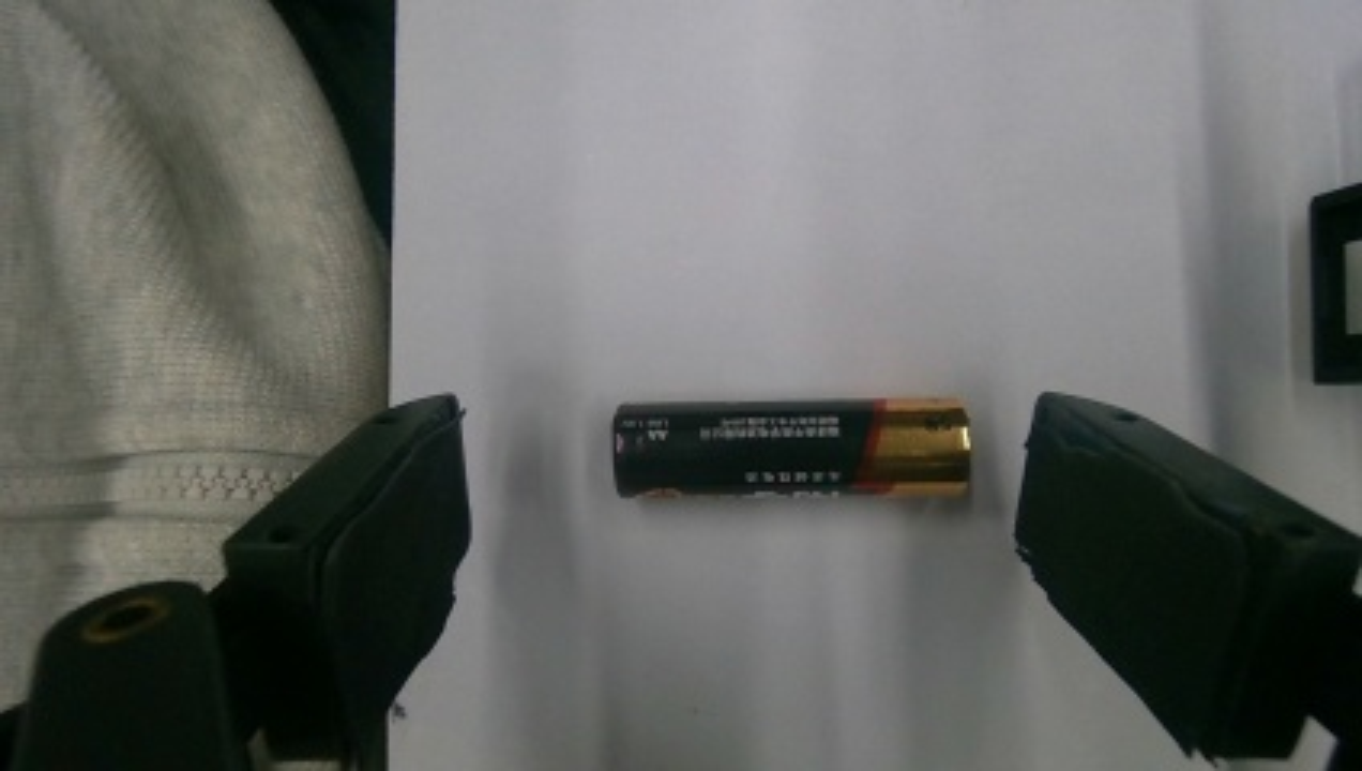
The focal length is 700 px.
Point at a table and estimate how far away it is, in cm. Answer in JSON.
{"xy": [804, 159], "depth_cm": 11.0}
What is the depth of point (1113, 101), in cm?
10.7
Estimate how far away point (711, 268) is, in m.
0.111
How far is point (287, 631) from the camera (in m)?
0.062
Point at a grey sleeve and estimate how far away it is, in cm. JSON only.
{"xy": [178, 274], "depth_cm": 13.4}
